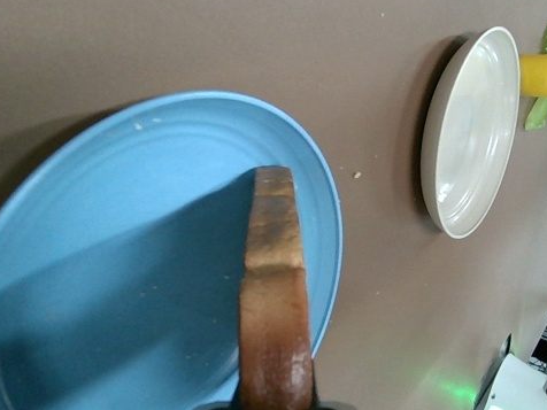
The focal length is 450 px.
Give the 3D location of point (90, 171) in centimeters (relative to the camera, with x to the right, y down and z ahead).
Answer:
(-6.8, -1.2, 17.2)

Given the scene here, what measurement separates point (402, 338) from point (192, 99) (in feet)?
1.19

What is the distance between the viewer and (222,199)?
22.6cm

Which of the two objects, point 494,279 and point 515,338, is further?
point 515,338

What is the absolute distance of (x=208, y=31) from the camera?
0.674ft

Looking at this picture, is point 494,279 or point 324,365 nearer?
point 324,365

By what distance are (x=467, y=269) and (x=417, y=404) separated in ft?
0.60

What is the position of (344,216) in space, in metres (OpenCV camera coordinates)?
(0.051, 0.008, 0.319)

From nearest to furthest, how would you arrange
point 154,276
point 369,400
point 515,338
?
point 154,276, point 369,400, point 515,338

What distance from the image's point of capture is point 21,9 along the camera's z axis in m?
0.15

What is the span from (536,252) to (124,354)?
927mm

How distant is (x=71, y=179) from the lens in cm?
16.6

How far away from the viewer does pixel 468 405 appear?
74.7cm

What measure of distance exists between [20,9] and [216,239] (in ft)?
0.41

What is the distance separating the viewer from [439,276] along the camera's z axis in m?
0.49

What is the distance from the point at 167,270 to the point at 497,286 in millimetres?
651

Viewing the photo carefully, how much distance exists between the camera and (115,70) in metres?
0.18

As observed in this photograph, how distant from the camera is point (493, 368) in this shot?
834mm

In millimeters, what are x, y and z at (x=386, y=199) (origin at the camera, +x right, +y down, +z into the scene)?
(93, -5, 360)

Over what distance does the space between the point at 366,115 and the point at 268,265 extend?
0.694ft

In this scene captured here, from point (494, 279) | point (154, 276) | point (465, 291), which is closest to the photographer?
point (154, 276)

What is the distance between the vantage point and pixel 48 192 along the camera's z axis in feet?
0.52

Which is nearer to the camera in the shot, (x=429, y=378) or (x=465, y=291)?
(x=429, y=378)
